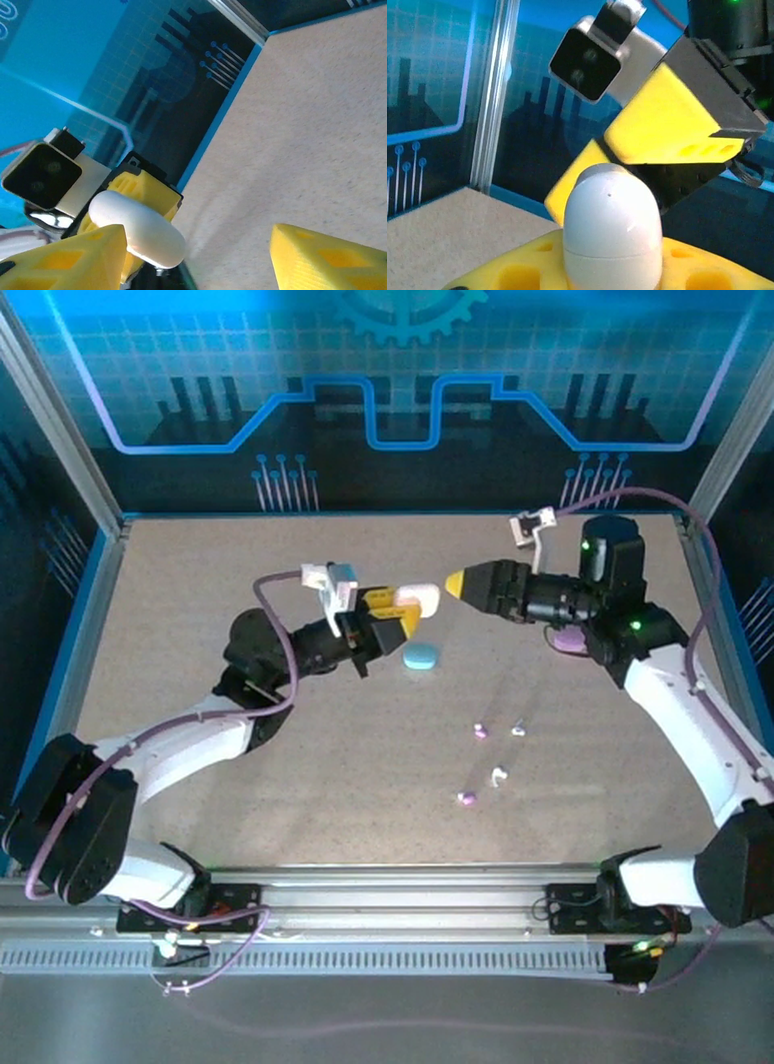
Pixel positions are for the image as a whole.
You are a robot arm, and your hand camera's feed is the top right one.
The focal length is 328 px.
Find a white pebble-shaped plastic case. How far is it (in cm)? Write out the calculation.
Position in the image: (612, 249)
Edge pixels: (563, 250), (661, 250)
Size in the image = 661 - 563 = 98 px
Physical size ≈ 2.0 cm
Distance = focal length * physical size / size in the image = 328 * 2.0 / 98 = 6.7 cm
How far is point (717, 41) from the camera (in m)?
0.23
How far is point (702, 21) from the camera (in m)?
0.24
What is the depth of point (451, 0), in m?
0.62
